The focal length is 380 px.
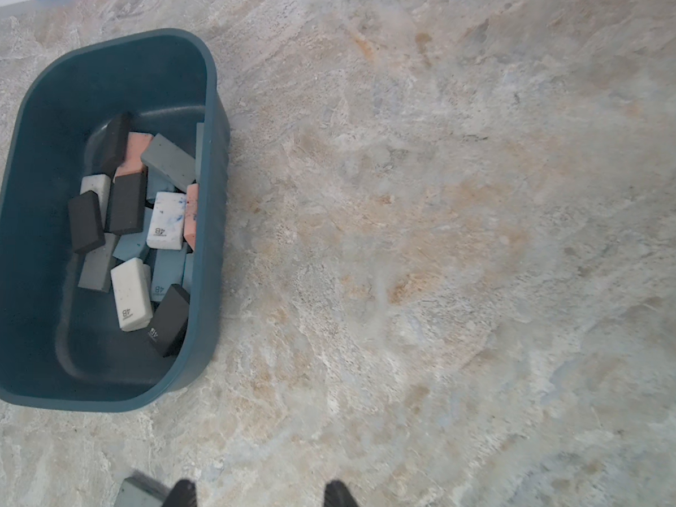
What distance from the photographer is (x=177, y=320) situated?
0.24 m

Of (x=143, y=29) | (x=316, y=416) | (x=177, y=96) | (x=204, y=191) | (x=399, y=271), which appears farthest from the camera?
(x=143, y=29)

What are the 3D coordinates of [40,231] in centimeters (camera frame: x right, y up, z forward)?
(-23.3, 1.7, 26.1)

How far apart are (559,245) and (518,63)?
12.5 cm

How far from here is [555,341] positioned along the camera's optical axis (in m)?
0.25

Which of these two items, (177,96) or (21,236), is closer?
(21,236)

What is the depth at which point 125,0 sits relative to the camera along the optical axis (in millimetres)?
370

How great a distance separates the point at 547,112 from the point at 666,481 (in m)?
0.21

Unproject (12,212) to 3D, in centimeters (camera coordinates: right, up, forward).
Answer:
(-23.7, 2.9, 24.0)

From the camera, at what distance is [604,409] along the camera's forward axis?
0.23 meters

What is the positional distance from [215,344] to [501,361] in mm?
180

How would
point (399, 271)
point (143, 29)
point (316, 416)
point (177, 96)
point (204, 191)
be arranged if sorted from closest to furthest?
point (204, 191) < point (316, 416) < point (399, 271) < point (177, 96) < point (143, 29)

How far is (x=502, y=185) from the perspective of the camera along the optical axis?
0.28 m

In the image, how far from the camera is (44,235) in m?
0.26

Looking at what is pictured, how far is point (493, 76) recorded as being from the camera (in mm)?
304

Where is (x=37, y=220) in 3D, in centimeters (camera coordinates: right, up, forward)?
(-23.3, 2.5, 26.0)

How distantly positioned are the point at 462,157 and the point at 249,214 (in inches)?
6.02

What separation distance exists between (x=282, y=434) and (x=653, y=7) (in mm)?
354

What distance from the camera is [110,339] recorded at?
0.859 feet

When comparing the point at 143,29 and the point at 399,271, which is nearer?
the point at 399,271

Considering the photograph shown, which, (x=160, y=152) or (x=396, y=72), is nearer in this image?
(x=160, y=152)

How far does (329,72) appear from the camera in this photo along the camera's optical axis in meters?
0.32

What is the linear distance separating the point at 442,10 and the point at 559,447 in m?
0.29
